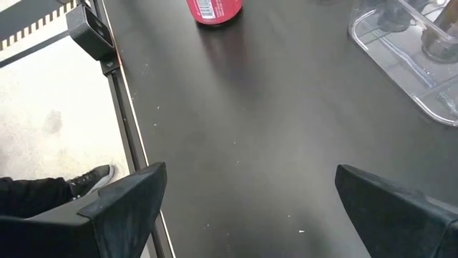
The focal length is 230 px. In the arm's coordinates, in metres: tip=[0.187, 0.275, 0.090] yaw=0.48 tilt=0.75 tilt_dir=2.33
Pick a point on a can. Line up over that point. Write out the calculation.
Can: at (212, 11)
Going straight down, the gripper lands at: (270, 190)
Gap right in the image ≈ -0.054 m
Gap up in the image ≈ 0.199 m
Image right, in the arm's axes = (cos(yaw), sin(yaw)) = (cos(0.48), sin(0.48)) = (0.887, 0.462)
Image up, in the arm's axes = (-sin(yaw), cos(yaw)) = (-0.462, 0.887)
Move = gap right × image right + gap up × image up = -0.054 × (0.887, 0.462) + 0.199 × (-0.462, 0.887) = (-0.140, 0.152) m
Goal = tip + move = (0.187, 0.275) + (-0.140, 0.152) = (0.047, 0.427) m
Distance to move = √((-0.140)² + 0.152²) = 0.207 m
Lined up to begin with (within 0.02 m)? 0.207 ≥ 0.02, so no
